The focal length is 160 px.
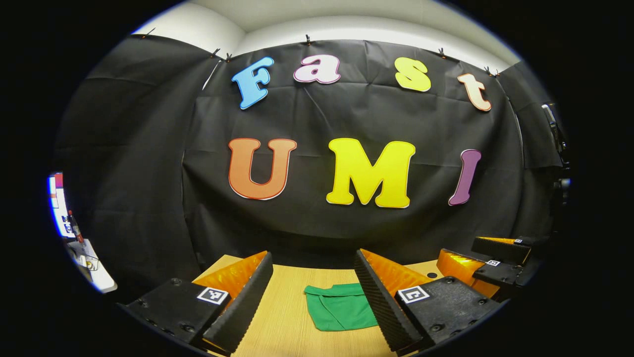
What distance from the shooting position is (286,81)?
57.9 cm

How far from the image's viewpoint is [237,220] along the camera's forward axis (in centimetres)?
60.7

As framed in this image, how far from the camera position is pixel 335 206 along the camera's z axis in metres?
0.586

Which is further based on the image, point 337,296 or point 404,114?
point 404,114

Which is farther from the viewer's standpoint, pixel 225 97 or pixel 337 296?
pixel 225 97

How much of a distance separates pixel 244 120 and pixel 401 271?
0.740 m

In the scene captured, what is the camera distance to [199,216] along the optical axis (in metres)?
0.603

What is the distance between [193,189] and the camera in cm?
59.6

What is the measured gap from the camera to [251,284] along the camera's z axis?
0.076 m

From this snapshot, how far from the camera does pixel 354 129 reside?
0.559m

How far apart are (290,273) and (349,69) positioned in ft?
3.266

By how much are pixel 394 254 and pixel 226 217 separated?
78.0cm

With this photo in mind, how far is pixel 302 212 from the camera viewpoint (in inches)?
23.43

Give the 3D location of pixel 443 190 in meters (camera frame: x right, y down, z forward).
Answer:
(0.520, 0.050, 0.495)

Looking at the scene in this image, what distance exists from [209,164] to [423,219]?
3.218 ft

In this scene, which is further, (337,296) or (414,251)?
(414,251)

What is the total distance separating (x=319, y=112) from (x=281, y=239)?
612 millimetres

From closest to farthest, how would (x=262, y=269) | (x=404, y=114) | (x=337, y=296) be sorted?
(x=262, y=269) < (x=337, y=296) < (x=404, y=114)

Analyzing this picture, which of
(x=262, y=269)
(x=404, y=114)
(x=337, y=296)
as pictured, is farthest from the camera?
(x=404, y=114)

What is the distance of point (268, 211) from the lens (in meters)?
0.599

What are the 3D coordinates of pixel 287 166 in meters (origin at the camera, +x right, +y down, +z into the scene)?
(-0.115, -0.059, 0.595)

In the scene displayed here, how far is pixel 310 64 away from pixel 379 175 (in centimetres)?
66.2

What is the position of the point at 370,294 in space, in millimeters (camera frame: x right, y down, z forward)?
(39, 95, 80)
